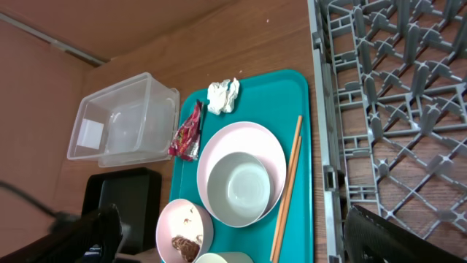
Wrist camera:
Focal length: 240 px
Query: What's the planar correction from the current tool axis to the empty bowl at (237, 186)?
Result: 1.0 cm right, 20.4 cm down.
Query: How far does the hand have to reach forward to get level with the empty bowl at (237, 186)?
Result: Roughly 28.4 cm.
